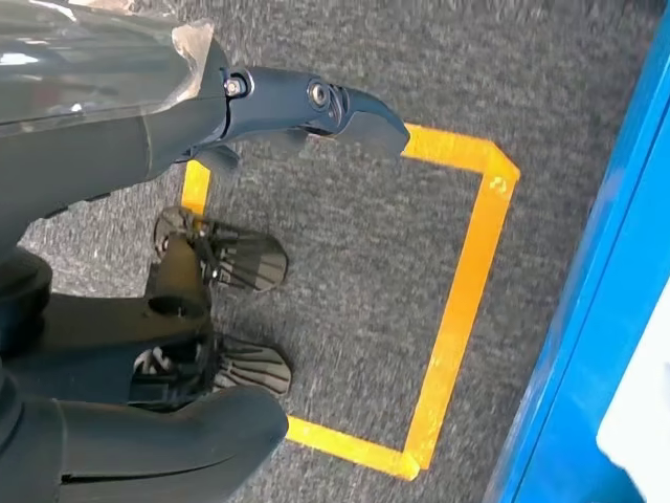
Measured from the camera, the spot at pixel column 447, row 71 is 32.9 centimetres away.
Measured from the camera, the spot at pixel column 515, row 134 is 33.2 centimetres away.
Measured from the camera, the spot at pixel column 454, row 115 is 33.4 centimetres away.
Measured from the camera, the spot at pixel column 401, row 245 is 35.8 centimetres away.
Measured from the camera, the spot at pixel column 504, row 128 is 33.2 centimetres away.
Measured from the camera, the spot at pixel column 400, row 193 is 35.0 centimetres away.
